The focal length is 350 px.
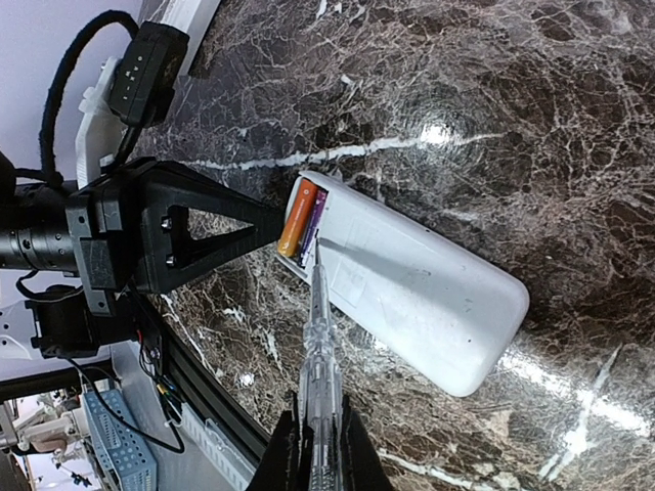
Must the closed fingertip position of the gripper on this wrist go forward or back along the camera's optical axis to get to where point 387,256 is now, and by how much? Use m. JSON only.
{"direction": "forward", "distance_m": 0.051}

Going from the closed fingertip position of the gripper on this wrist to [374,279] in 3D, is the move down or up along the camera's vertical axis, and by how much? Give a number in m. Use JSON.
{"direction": "up", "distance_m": 0.037}

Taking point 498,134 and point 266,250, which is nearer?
point 498,134

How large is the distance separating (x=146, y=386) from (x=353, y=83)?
497 mm

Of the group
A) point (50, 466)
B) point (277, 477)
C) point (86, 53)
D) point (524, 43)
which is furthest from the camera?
point (50, 466)

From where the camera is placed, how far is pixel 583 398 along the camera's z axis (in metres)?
0.10

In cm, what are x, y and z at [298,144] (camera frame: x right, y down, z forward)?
(-1.1, -6.0, 20.1)

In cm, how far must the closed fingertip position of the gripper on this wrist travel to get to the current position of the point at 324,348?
2.5

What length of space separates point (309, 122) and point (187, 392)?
0.32 metres

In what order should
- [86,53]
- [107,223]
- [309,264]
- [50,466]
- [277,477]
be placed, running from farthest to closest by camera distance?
[50,466] → [86,53] → [309,264] → [107,223] → [277,477]

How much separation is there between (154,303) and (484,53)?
410 mm

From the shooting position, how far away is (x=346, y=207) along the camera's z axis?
0.519 ft

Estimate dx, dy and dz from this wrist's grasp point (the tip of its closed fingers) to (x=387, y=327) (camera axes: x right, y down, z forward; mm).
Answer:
(30, -17, 53)

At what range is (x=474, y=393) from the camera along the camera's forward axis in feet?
0.46

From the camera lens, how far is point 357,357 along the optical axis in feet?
0.60

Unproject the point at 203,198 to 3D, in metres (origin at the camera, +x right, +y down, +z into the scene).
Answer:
(-0.055, -0.023, 0.163)

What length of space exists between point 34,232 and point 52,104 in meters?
0.08

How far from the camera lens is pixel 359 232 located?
0.15 metres

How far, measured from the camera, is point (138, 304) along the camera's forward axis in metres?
0.41

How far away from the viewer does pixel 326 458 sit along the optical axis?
0.08 metres

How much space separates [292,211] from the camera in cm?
18.4

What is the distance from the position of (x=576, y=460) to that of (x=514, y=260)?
9.6 centimetres

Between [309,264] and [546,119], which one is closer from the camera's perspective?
[546,119]

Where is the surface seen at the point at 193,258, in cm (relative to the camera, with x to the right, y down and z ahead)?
(-6.7, 0.7, 18.3)

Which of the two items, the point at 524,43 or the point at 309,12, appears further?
the point at 309,12

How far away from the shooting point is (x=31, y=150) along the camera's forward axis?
40.9 centimetres

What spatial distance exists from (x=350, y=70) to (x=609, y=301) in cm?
16.2
